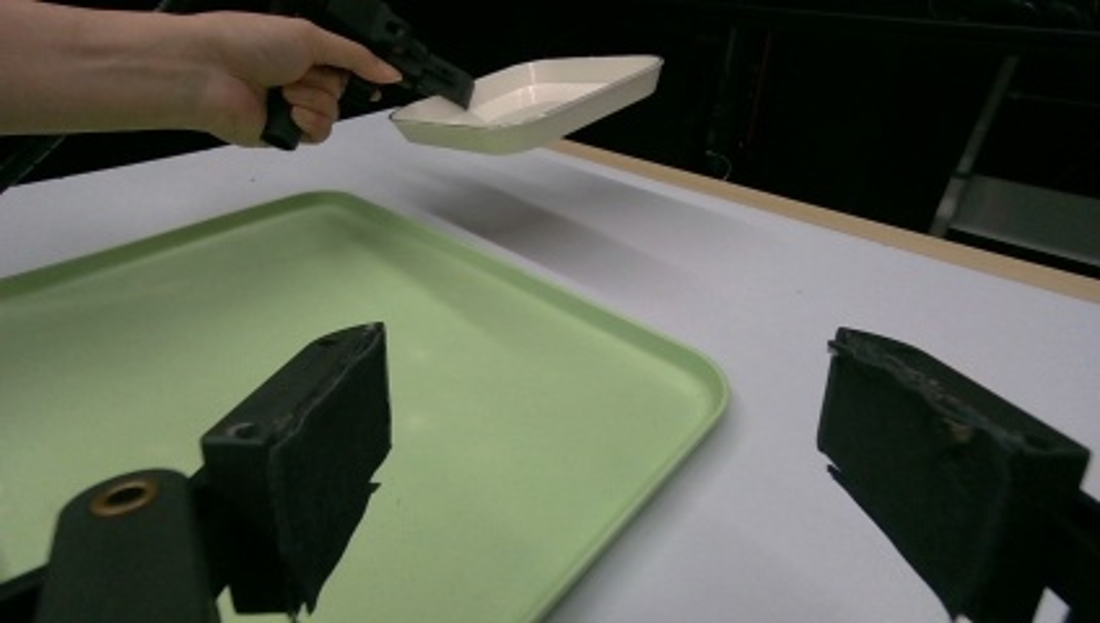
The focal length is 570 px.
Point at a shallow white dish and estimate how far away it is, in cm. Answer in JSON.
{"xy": [556, 86], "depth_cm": 45.2}
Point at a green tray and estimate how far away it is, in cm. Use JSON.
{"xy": [556, 403], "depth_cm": 27.1}
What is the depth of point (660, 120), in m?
1.674
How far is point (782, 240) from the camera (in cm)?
42.7
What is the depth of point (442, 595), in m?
0.192
